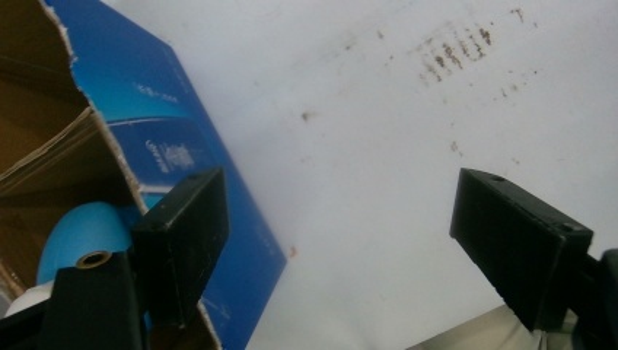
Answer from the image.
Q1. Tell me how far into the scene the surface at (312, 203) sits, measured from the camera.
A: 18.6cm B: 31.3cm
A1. B

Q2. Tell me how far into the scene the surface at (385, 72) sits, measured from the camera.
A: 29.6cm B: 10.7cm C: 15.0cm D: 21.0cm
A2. A

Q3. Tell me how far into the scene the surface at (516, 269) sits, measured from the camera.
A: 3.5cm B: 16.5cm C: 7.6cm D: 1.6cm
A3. C

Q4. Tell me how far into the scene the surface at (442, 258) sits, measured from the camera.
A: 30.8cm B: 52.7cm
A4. A

